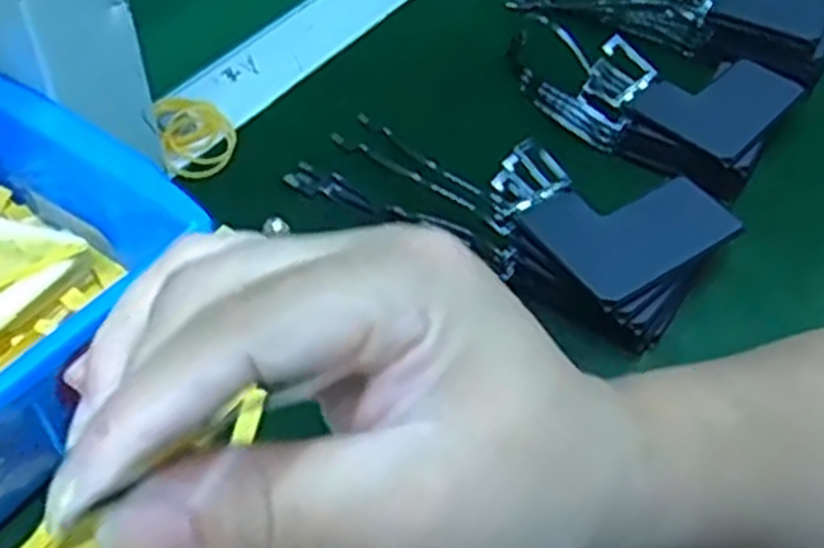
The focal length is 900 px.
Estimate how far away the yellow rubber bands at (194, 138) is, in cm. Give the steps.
Edges: (156, 132), (237, 132)
Actual size ≈ 3.7 cm
Size in the image = 237 − 156 = 81 px
Distance = focal length × actual size / size in the image = 900 × 3.7 / 81 = 41.1 cm
